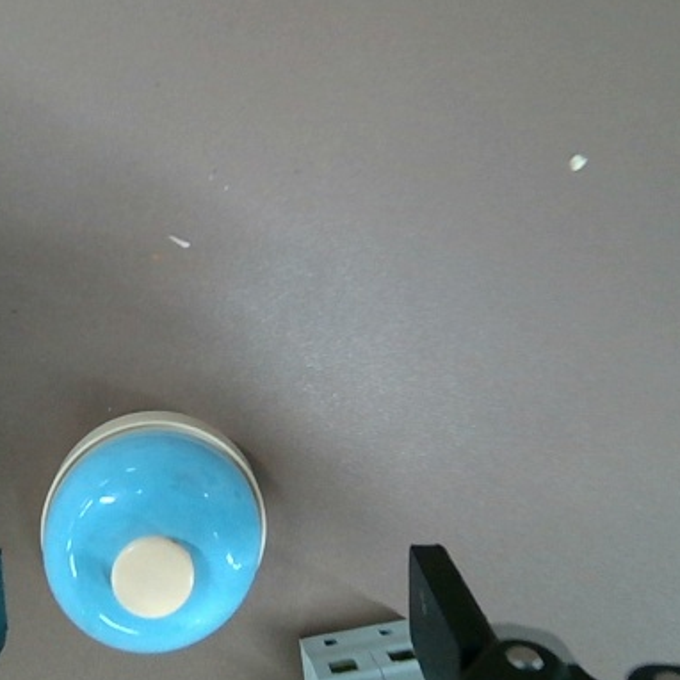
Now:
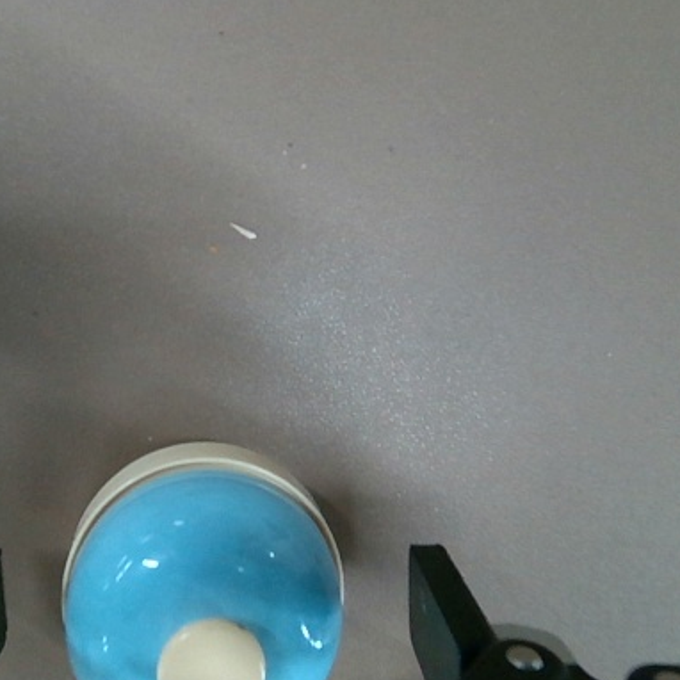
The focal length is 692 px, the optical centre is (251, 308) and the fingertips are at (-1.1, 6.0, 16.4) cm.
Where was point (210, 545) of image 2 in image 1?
[153, 483]
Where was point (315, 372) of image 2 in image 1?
[242, 353]
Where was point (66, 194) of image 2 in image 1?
[37, 216]
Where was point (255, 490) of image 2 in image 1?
[189, 444]
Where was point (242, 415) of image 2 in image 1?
[183, 389]
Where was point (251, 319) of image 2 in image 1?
[188, 312]
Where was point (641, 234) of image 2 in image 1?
[504, 234]
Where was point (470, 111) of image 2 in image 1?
[360, 139]
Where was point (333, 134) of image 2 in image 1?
[249, 161]
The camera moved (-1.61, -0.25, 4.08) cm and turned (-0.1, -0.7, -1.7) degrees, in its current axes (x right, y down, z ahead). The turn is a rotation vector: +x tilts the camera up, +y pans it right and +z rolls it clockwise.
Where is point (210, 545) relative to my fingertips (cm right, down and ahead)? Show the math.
Same point in image 1: (153, 483)
Lens distortion: small
Without the rotation = (153, 483) rotated by (0.1, 0.7, 1.7) degrees = (157, 479)
Disparity in y = 479 - 545 = -66 px
Pixels from centre = 479 - 308 = 171 px
Depth = (focal length × move down - pixels from centre × move ahead) / disparity = (692 × (-0.25) - 171 × 4.08) / (-66) = (-173 - 697.68) / (-66) = -870.68 / (-66) = 13.2 cm
Right of the camera = (x - centre x) × depth / focal length = (210 - 251) × 13.2 / 692 = -0.8 cm
Down from the camera = (y - centre y) × depth / focal length = (545 - 308) × 13.2 / 692 = 4.5 cm
Offset = (right, down, depth) - fingertips = (-0.8, 4.5, 13.2) - (-1.1, 6.0, 16.4) = (0.3, -1.5, -3.2) cm
Between the fingers? maybe
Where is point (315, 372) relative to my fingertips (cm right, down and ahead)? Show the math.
Same point in image 1: (242, 353)
Lens distortion: small
Without the rotation = (242, 353) rotated by (0.1, 0.7, 1.7) degrees = (249, 352)
Disparity in x = 249 - 315 = -66 px
Pixels from centre = 249 - 251 = -2 px
Depth = (focal length × move right - pixels from centre × move ahead) / disparity = (692 × (-1.61) - (-2) × 4.08) / (-66) = (-1114.12 - (-8.16)) / (-66) = -1105.96 / (-66) = 16.8 cm
Right of the camera = (x - centre x) × depth / focal length = (315 - 251) × 16.8 / 692 = 1.6 cm
Down from the camera = (y - centre y) × depth / focal length = (372 - 308) × 16.8 / 692 = 1.6 cm
Offset = (right, down, depth) - fingertips = (1.6, 1.6, 16.8) - (-1.1, 6.0, 16.4) = (2.7, -4.4, 0.4) cm
Between the fingers? no
